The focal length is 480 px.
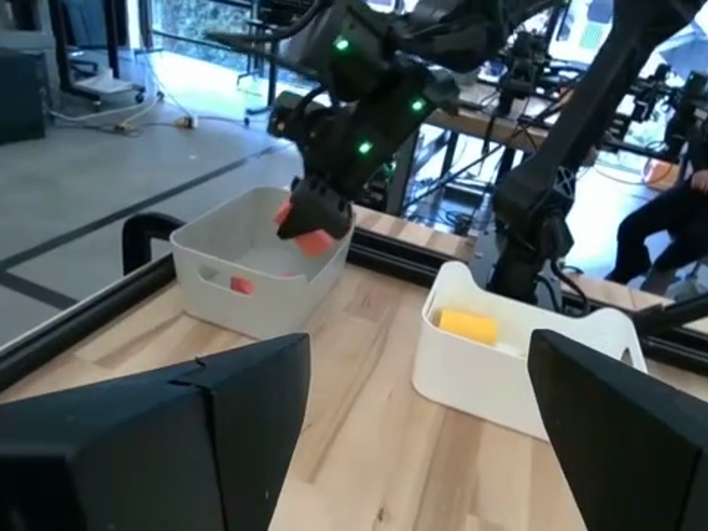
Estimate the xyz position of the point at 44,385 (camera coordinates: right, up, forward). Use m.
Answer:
(-0.250, -0.098, 0.395)

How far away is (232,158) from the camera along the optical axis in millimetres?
3475

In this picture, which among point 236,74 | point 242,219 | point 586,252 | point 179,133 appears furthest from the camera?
point 236,74

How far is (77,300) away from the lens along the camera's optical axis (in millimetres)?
1839

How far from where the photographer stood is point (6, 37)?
123.23 inches

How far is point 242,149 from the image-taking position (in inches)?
144.48

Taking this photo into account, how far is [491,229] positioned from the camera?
28.95 inches

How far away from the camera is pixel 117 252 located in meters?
2.172

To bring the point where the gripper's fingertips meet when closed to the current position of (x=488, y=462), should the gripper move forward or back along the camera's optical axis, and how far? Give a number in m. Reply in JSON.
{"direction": "forward", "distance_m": 0.284}

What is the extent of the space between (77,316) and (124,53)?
516.6 cm

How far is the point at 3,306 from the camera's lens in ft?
5.735

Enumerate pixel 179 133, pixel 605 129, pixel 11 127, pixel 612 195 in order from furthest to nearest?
pixel 179 133 > pixel 612 195 > pixel 11 127 > pixel 605 129

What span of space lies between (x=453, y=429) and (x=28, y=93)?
358.1 cm

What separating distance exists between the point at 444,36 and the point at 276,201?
32.2 cm

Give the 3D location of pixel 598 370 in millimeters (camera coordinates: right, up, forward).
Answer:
(42, -18, 79)

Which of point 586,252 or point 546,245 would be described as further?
point 586,252

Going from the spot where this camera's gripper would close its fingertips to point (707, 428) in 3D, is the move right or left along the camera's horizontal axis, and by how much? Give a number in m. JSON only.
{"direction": "right", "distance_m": 0.031}

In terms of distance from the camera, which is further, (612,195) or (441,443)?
(612,195)

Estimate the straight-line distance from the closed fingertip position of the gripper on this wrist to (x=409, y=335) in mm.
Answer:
430

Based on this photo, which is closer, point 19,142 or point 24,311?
point 24,311

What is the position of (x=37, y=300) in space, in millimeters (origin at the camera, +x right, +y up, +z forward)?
(-1169, -129, 1809)

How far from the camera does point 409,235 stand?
29.04 inches

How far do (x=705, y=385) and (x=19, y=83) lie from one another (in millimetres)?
3675

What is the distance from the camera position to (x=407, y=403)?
0.439 metres

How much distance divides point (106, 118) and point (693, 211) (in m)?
3.815

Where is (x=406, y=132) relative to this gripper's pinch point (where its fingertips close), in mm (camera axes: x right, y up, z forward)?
(31, 136, 306)

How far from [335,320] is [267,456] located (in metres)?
0.456
